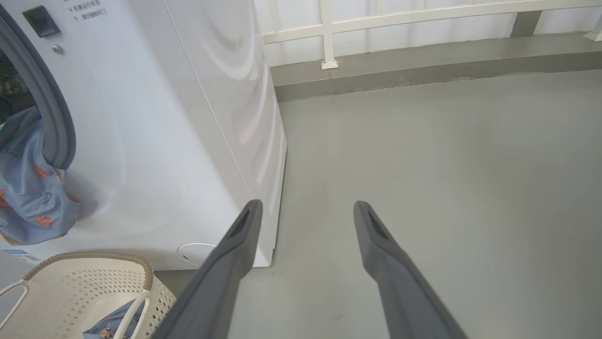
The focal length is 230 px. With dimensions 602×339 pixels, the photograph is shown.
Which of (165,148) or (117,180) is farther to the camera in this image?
(117,180)

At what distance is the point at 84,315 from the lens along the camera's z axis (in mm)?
428

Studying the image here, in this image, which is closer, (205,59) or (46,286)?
(205,59)

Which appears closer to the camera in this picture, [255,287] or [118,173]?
[118,173]

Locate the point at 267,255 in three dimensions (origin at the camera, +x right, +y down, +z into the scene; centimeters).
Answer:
(-5.9, 15.9, 41.9)

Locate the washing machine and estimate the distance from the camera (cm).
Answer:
(154, 141), 23.6 cm

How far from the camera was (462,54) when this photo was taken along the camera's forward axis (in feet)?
2.810

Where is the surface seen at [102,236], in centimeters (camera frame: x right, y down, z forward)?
(-32.8, 11.5, 37.4)

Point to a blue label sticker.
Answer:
(19, 255)

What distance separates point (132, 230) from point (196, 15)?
0.321 metres

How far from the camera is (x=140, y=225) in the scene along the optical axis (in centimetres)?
34.5

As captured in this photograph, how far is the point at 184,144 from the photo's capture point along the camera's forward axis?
0.781 feet

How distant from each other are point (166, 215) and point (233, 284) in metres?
0.308

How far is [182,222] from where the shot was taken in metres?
0.336

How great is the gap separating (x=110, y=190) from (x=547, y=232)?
0.715 meters

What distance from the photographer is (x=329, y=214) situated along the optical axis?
515 mm

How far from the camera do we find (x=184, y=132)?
0.227m

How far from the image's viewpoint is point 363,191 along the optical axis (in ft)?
1.792

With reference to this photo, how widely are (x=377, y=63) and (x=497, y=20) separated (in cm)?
52.0
